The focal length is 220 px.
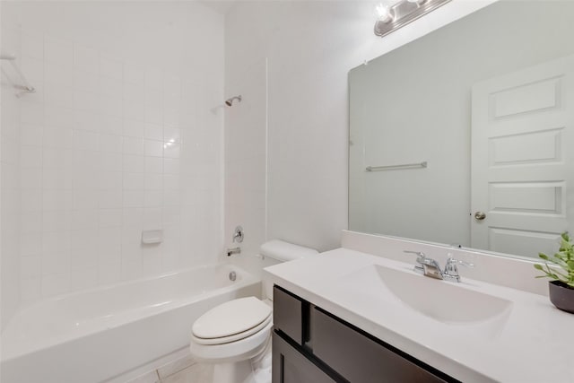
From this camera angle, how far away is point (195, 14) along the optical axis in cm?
208

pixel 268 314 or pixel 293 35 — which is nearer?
pixel 268 314

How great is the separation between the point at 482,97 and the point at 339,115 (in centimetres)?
62

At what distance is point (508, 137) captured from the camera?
73cm

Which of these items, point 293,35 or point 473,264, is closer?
point 473,264

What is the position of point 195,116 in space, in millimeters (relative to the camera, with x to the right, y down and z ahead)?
(-867, -718, 2125)

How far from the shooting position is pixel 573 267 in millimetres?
545

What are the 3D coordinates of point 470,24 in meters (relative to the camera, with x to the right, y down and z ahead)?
(0.68, -0.62, 0.82)

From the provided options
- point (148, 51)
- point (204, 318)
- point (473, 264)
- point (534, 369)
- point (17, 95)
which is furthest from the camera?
point (148, 51)

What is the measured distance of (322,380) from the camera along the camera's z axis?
617 mm

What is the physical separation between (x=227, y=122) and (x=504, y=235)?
2.16 m

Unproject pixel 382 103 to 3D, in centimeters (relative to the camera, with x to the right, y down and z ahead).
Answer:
(46, -43, 108)

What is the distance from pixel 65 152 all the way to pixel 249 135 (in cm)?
129

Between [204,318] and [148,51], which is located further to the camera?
[148,51]

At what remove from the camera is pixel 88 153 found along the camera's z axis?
1.63 meters

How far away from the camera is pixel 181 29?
2.02m

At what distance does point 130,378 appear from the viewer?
49.6 inches

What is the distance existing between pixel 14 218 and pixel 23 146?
1.50ft

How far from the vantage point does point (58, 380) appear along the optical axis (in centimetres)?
106

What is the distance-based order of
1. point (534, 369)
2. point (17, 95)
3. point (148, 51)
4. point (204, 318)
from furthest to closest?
point (148, 51) → point (17, 95) → point (204, 318) → point (534, 369)

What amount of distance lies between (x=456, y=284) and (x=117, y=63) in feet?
8.16

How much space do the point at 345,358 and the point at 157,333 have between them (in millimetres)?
1248

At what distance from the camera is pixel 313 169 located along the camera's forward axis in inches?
55.2
